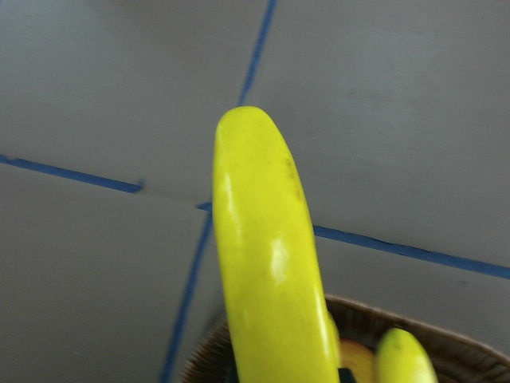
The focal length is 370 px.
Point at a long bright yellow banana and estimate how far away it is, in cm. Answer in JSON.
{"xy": [284, 342], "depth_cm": 11.9}
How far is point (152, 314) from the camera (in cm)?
36.7
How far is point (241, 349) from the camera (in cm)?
12.6
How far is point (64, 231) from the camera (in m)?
0.409
